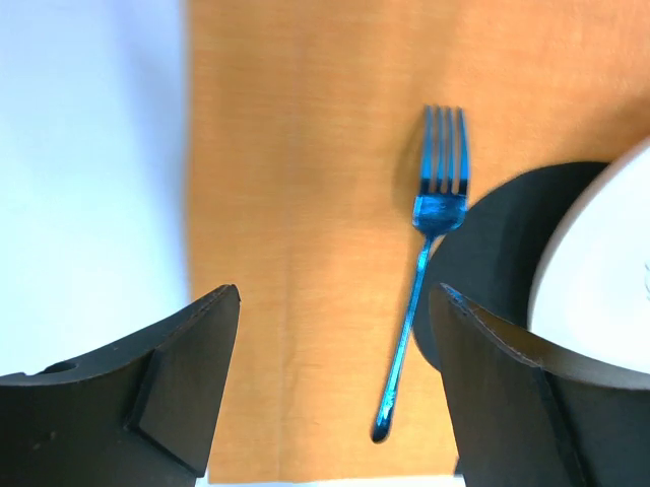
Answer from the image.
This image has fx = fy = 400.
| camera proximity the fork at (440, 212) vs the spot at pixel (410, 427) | The fork at (440, 212) |
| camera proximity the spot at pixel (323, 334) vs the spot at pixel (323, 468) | The spot at pixel (323, 334) |
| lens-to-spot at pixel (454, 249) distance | 20.8 cm |
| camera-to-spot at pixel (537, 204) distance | 20.0 cm |
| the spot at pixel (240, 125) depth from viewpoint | 17.6 cm |
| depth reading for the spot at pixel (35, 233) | 19.2 cm |
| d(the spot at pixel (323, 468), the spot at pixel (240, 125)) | 23.2 cm |
